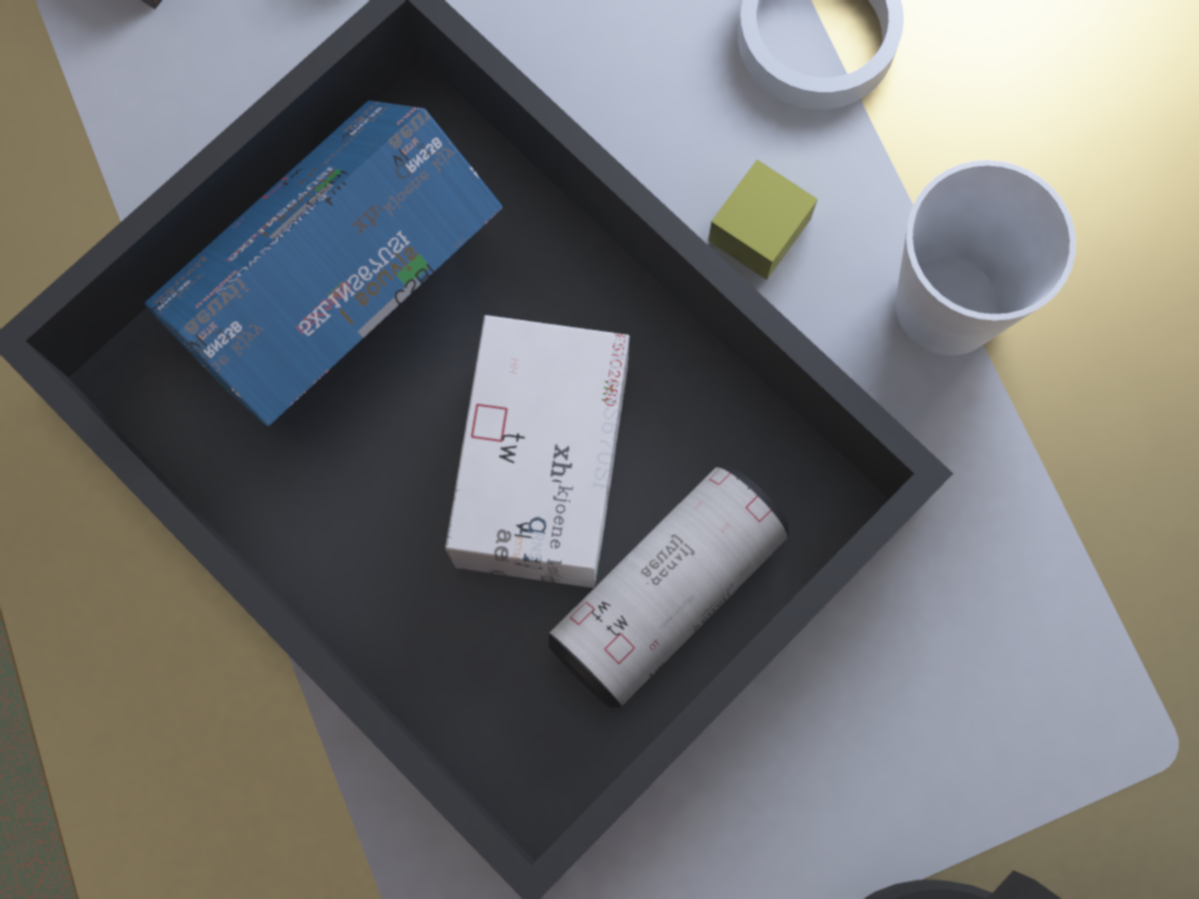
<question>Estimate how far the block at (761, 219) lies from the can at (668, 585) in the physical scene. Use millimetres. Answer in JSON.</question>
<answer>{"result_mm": 215}</answer>
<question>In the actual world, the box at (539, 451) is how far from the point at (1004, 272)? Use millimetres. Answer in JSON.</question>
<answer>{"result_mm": 281}</answer>
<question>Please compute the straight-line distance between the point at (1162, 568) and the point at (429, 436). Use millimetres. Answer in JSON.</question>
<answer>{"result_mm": 407}</answer>
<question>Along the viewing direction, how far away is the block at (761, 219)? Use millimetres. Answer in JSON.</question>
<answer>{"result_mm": 927}</answer>
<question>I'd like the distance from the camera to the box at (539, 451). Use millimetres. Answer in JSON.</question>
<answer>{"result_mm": 862}</answer>
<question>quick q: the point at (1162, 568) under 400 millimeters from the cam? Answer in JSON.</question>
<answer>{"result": false}</answer>
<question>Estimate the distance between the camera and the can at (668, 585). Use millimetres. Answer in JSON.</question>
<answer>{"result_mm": 858}</answer>
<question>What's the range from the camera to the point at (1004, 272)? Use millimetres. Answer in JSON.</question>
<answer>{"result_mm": 929}</answer>
